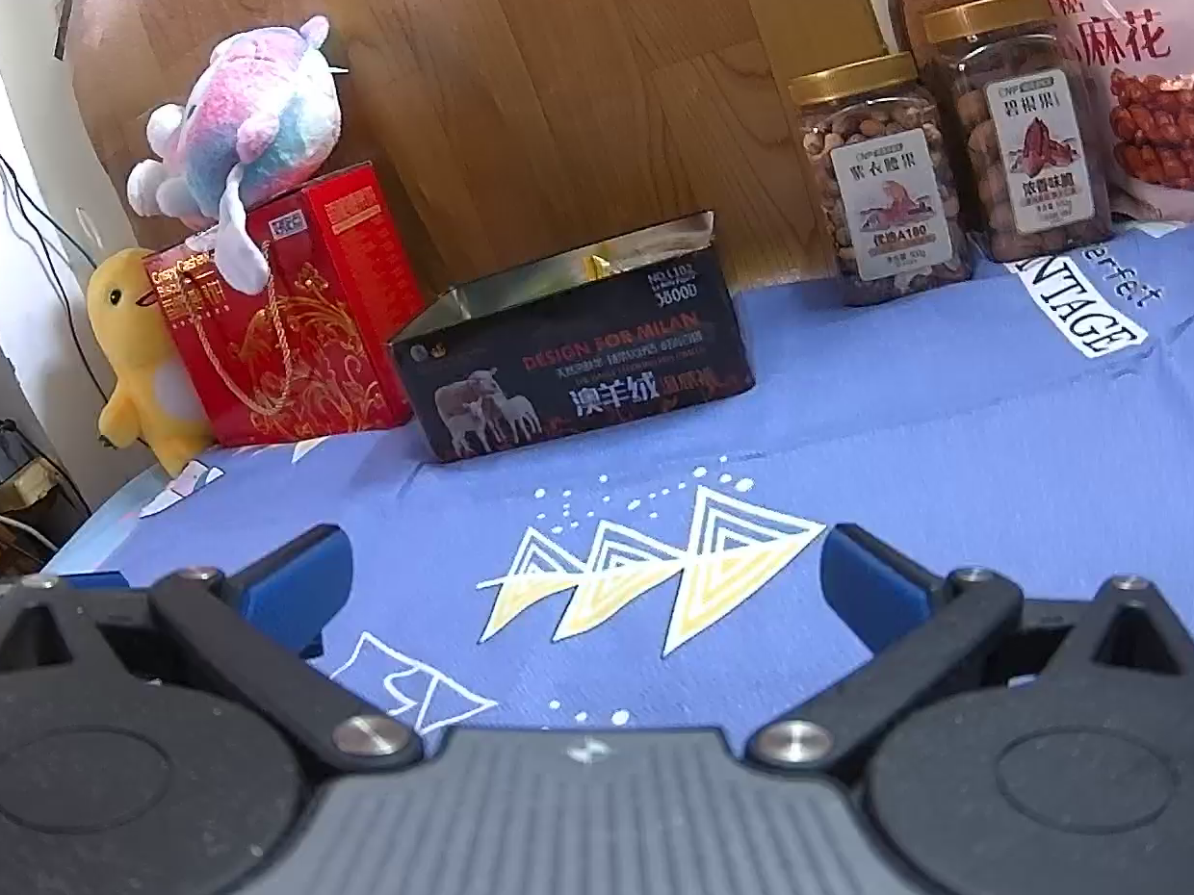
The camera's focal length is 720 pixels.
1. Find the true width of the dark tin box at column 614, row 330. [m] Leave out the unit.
0.201
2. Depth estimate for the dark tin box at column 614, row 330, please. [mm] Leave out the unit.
394
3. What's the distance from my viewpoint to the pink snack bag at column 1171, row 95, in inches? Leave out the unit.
12.3
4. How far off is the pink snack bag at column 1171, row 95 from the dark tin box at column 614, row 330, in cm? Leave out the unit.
39.0
